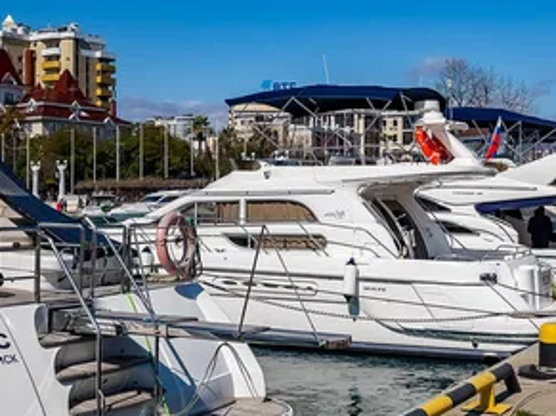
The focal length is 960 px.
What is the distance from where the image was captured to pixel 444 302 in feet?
49.3

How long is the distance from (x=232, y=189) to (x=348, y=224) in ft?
8.53

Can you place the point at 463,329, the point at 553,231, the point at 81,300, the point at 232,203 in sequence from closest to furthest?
the point at 81,300, the point at 463,329, the point at 232,203, the point at 553,231

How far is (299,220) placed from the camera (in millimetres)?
16850

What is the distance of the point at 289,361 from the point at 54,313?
8.31m

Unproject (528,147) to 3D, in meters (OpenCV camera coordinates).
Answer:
(8.89, -2.14, 34.09)

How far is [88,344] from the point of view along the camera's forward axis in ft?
24.6

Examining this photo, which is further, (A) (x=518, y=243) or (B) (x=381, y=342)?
(A) (x=518, y=243)

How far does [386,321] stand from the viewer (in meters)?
15.4

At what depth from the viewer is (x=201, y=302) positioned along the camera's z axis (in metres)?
9.19

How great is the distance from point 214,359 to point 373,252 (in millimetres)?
7644

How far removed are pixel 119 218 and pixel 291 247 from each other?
10.4m

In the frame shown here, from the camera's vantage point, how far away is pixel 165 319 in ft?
22.4

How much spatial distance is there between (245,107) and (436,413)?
20.2m

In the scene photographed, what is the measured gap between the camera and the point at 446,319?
1501 centimetres

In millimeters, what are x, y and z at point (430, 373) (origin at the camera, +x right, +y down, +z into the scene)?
(2308, 2497, 14497)

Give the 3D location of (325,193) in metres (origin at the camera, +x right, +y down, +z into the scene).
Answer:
(0.83, -0.25, 16.60)

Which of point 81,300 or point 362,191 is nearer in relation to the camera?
point 81,300

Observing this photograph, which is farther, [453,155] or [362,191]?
[453,155]

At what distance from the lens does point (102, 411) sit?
7.34 m

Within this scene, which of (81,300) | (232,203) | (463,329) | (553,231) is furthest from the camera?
(553,231)

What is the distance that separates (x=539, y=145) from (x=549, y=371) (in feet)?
92.1

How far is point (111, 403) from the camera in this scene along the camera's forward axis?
744cm
